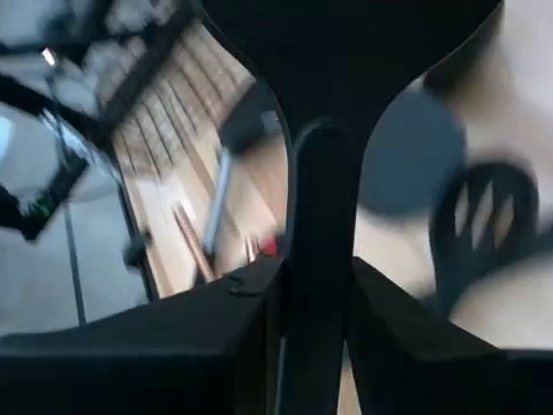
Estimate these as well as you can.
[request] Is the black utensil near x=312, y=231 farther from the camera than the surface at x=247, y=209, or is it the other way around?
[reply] The surface at x=247, y=209.
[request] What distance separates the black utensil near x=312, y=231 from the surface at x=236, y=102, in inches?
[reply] 15.3 in.
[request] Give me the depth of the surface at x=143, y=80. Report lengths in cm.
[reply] 64.0 cm.
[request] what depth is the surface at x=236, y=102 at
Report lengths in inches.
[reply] 17.8 in.
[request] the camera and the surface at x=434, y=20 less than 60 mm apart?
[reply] No.
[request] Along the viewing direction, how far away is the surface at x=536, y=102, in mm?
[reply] 266 mm.
